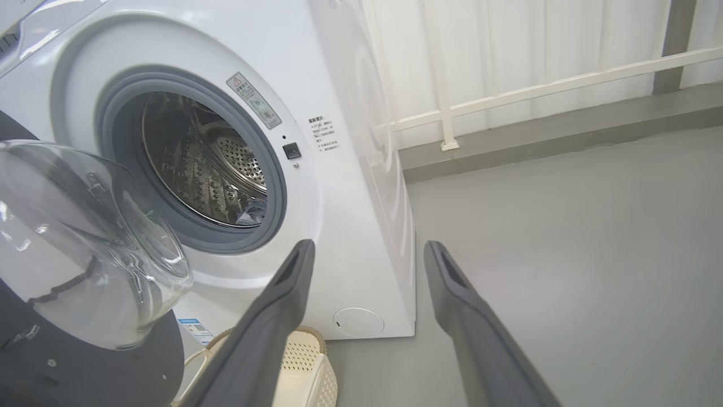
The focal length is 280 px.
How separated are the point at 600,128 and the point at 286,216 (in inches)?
45.03

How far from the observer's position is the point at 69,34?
346 millimetres

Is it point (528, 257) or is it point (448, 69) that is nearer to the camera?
point (528, 257)

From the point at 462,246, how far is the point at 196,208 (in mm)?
677

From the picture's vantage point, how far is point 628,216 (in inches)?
26.15

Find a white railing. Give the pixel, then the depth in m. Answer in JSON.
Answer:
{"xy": [536, 85], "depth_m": 1.030}

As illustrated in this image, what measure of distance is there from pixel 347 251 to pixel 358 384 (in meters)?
0.279

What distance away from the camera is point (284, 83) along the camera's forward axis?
0.339 meters

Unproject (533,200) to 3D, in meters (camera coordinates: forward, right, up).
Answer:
(0.838, 0.540, 0.007)

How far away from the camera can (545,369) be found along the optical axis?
0.444 metres

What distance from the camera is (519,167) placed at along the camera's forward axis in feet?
3.389

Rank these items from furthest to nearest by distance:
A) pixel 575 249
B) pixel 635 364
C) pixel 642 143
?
pixel 642 143, pixel 575 249, pixel 635 364

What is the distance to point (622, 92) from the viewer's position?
3.394ft

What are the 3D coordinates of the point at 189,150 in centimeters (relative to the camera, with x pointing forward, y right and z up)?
(71.5, -43.7, 13.5)

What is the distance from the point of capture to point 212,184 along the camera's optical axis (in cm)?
75.2

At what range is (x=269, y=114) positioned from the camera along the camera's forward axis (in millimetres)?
381

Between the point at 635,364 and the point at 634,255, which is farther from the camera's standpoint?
the point at 634,255

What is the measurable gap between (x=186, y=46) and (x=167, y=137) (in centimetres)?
34.4
